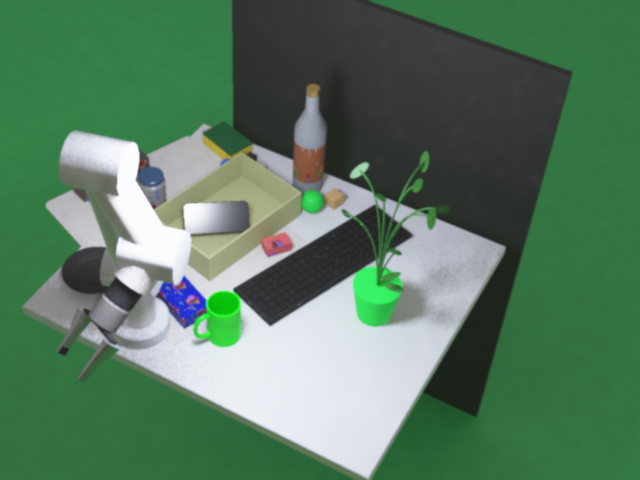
The z-distance from the camera to the box at (276,244) is 8.1ft.
The plate at (84,270) sits 7.9ft from the camera.
The distance from the camera to the cube at (334,199) is 8.4ft.
